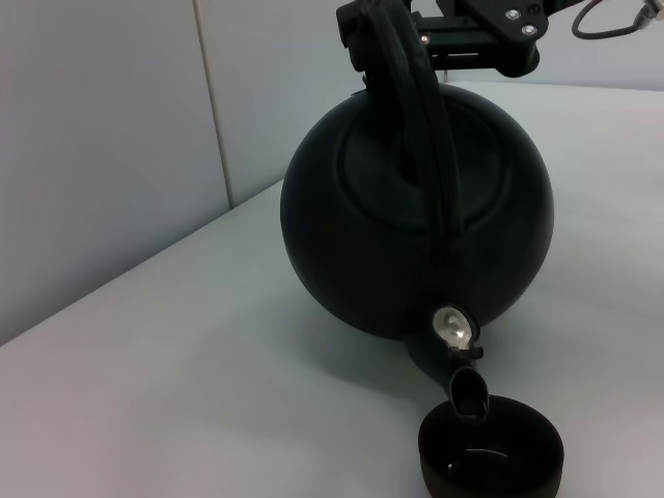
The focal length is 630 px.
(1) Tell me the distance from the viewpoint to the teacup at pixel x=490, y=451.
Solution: 9.8 inches
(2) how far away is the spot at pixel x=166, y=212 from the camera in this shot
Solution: 18.1 inches
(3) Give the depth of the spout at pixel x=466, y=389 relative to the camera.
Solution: 8.7 inches
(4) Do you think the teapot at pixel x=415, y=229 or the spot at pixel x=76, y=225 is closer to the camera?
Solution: The teapot at pixel x=415, y=229
